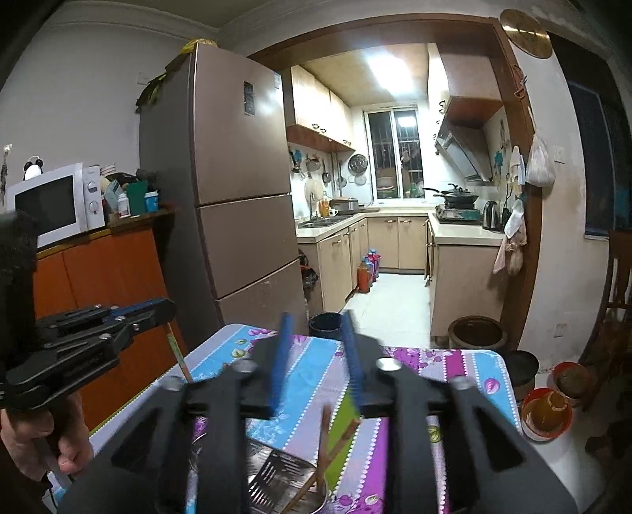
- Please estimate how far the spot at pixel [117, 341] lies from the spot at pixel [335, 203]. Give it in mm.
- 2905mm
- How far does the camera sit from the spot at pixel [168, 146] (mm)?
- 788mm
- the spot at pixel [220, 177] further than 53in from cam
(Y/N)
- N
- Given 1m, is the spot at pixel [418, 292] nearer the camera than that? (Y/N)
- N
